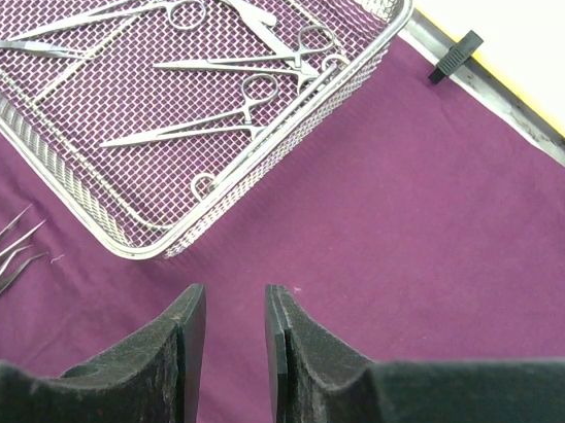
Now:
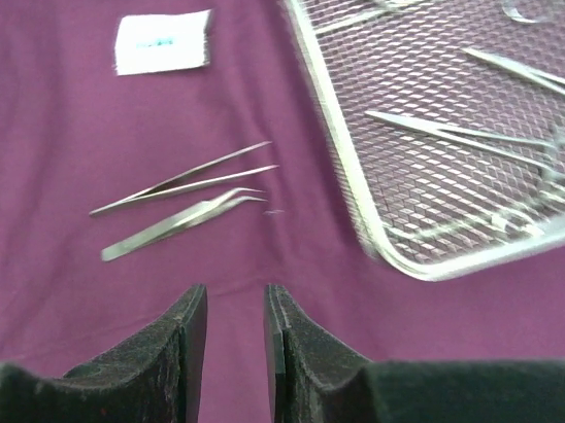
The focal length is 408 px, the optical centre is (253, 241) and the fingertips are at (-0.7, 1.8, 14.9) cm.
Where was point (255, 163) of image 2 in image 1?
[28, 225]
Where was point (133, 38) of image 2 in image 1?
out of view
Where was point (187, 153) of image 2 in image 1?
out of view
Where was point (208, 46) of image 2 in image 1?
out of view
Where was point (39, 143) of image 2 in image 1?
out of view
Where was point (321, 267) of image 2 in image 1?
[113, 283]
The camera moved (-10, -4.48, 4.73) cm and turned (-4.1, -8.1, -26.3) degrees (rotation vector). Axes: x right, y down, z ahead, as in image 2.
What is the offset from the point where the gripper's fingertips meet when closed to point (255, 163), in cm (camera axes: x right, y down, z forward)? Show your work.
Same point in image 1: (28, 225)
Lens distortion: small
Without the rotation = (28, 225) rotated by (4.1, 8.1, 26.3) degrees = (129, 117)
Disparity in x = 129 - 255 = -126 px
Pixels from centre = 129 - 253 = -124 px
Depth = (focal length × move right - pixels from centre × move ahead) / disparity = (408 × (-10) - (-124) × 4.73) / (-126) = (-4080 - (-586.52)) / (-126) = -3493.48 / (-126) = 27.7 cm
Right of the camera = (x - centre x) × depth / focal length = (255 - 253) × 27.7 / 408 = 0.1 cm
Down from the camera = (y - centre y) × depth / focal length = (163 - 241) × 27.7 / 408 = -5.3 cm
Offset = (right, down, depth) - fingertips = (0.1, -5.3, 27.7) - (-0.7, 1.8, 14.9) = (0.8, -7.1, 12.8) cm
Between the fingers? no
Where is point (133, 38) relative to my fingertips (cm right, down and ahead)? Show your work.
Same point in image 1: out of view, so can't triangulate
Depth by eye ≈ 28.8 cm
Right of the camera ≈ -8.6 cm
Down from the camera ≈ -14.5 cm
Offset = (right, down, depth) - fingertips = (-8.6, -14.5, 28.8) - (-0.7, 1.8, 14.9) = (-7.9, -16.3, 13.9) cm
Between the fingers? no
